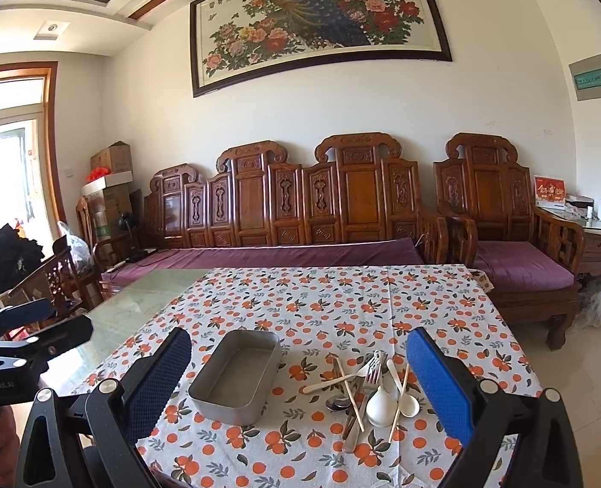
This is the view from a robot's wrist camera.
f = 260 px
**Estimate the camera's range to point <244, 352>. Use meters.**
About 0.54 m.

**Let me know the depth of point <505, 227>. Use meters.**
About 1.25 m.

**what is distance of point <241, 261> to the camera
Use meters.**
About 1.45 m.

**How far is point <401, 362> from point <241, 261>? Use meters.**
About 1.14 m.

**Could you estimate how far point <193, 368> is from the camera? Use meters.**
About 0.50 m.

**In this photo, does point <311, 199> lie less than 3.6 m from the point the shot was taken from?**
Yep.

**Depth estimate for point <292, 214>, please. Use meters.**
About 1.64 m.

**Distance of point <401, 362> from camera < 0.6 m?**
Yep.

